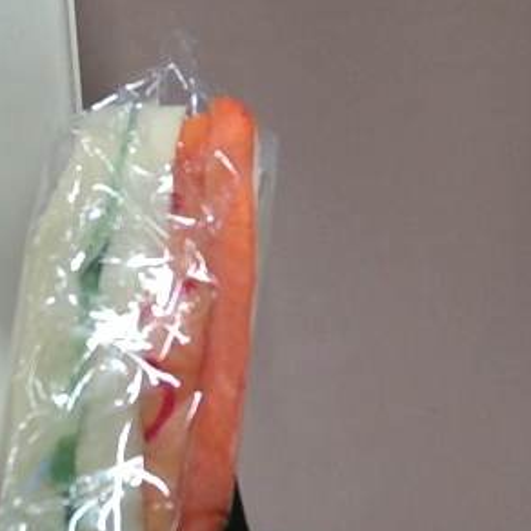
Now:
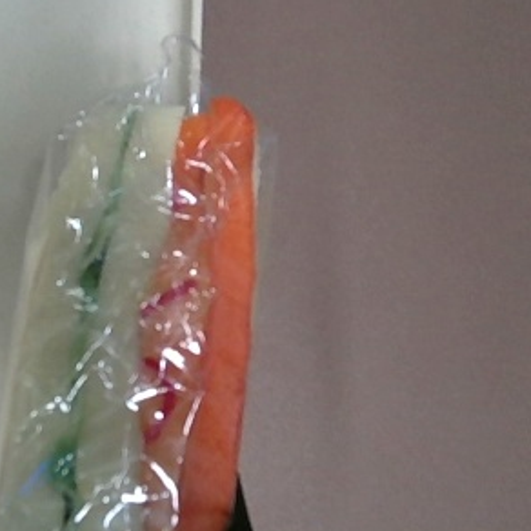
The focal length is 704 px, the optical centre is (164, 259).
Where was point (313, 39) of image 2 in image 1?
out of view
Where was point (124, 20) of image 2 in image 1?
out of view
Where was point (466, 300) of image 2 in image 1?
[281, 127]
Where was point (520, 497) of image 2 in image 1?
[338, 260]
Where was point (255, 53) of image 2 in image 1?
out of view
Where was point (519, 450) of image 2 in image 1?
[333, 227]
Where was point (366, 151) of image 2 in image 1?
[197, 33]
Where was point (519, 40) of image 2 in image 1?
out of view
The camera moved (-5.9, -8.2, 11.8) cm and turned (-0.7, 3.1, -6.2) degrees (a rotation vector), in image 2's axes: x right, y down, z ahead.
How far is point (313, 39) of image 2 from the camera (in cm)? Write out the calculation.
Same point in image 1: out of view, so can't triangulate
Estimated depth ≈ 23.8 cm
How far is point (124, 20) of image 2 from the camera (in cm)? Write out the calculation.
Same point in image 1: out of view, so can't triangulate
Estimated depth ≈ 22.8 cm
